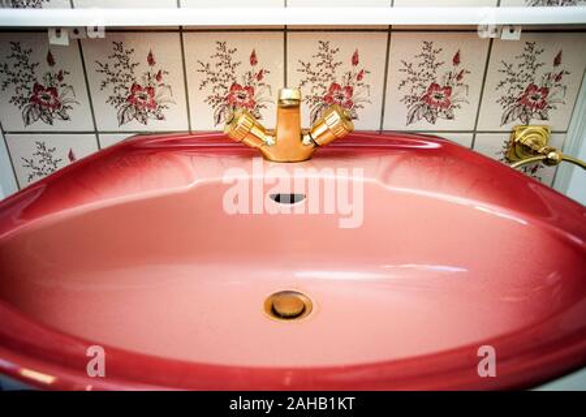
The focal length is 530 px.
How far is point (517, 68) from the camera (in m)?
0.76
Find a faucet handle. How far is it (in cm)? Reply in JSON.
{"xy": [246, 129], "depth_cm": 67.7}
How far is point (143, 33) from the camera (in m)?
0.73
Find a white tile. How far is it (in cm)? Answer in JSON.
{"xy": [137, 81], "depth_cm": 76.0}
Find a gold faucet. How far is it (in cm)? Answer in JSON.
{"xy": [288, 129], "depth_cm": 68.3}
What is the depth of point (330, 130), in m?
0.68
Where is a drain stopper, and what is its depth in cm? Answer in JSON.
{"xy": [288, 305], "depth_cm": 66.6}
